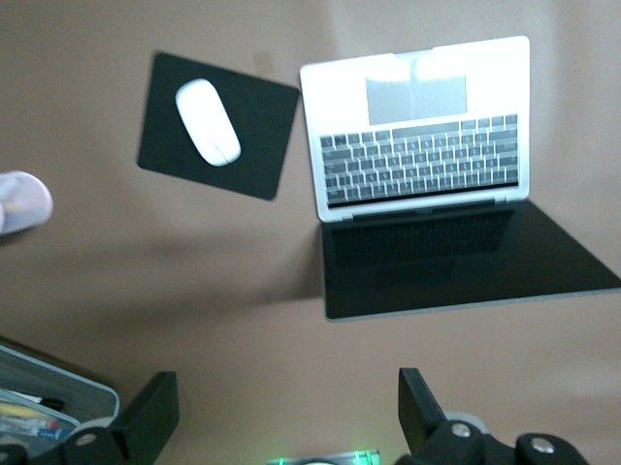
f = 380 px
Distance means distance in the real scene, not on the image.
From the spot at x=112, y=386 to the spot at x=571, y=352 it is 74cm.
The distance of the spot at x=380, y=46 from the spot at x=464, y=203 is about 25cm.
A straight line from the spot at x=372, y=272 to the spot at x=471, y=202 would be 21cm long.
